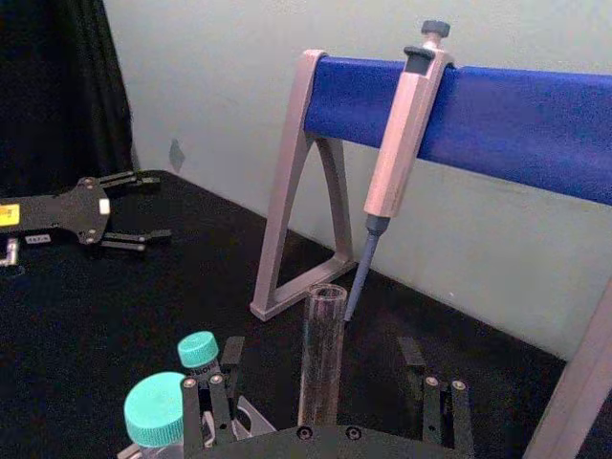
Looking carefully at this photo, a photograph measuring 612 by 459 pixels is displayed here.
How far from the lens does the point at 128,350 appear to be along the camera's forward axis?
382 millimetres

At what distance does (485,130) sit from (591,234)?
17.1 centimetres

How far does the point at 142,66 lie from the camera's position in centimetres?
78.7

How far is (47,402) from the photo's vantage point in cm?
32.6

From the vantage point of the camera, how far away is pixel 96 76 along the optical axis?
83.4 centimetres

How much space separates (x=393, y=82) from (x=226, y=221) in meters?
0.42

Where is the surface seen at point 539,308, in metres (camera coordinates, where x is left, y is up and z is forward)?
(-0.241, -0.080, 0.381)

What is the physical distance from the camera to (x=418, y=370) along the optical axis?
0.474ft

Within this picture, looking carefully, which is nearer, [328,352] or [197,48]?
[328,352]

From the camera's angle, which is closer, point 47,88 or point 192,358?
point 192,358

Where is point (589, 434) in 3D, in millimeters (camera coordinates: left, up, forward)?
(-232, -167, 304)

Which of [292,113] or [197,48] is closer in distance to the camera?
[292,113]

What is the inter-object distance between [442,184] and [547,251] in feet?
0.40

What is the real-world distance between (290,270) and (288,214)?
0.14m

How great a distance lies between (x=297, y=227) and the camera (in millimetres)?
608

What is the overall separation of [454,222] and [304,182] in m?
0.23

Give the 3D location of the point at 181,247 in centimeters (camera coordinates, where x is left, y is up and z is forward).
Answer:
(18.5, -2.6, 56.8)

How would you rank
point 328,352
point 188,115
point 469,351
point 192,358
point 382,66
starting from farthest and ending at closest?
1. point 188,115
2. point 469,351
3. point 382,66
4. point 192,358
5. point 328,352

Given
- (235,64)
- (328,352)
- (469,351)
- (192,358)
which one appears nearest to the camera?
(328,352)

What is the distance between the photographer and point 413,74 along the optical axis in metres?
0.25

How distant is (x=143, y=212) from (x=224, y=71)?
28.4cm

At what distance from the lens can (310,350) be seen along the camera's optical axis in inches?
6.14

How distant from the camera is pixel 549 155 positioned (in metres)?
0.23
